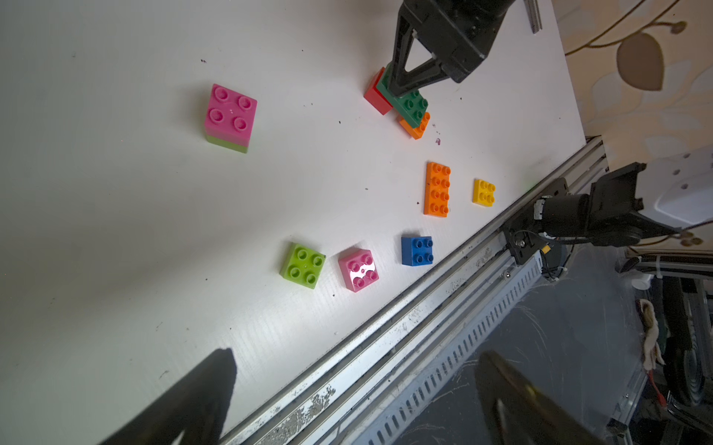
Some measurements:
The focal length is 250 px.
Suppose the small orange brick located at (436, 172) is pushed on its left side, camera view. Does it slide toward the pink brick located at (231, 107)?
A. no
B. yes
A.
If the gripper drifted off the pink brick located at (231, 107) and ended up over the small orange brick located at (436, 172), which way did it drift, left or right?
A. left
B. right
B.
